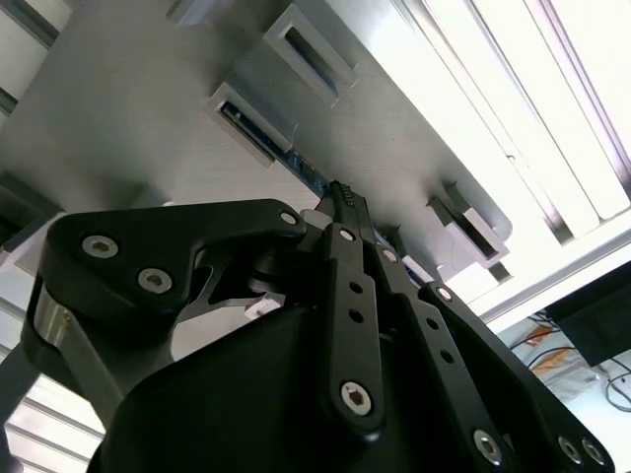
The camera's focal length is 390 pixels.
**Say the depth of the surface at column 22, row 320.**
about 24 cm

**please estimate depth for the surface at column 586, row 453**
about 8 cm

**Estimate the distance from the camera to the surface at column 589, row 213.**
about 21 cm

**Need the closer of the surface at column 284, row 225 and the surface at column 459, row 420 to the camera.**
the surface at column 459, row 420

